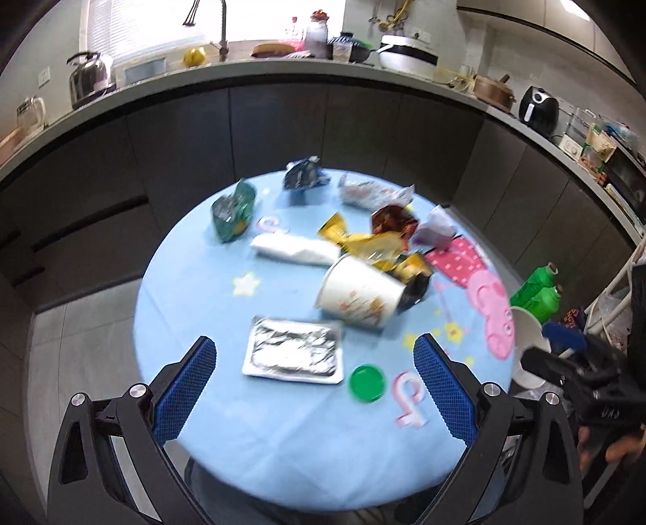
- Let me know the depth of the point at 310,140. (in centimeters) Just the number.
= 82.8
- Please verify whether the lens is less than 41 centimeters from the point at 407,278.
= Yes.
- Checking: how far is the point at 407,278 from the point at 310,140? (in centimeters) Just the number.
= 74.8
